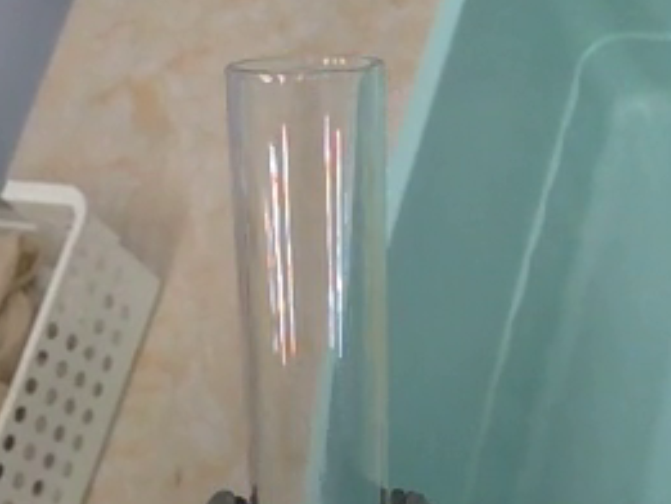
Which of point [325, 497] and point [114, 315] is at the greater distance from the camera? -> Point [114, 315] is the more distant one.
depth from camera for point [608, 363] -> Around 485mm.
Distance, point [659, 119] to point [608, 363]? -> approx 123mm
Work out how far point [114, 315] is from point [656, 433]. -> My estimate is 289mm.
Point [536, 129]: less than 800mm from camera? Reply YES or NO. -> YES.
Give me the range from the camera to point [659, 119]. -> Maybe 527mm.
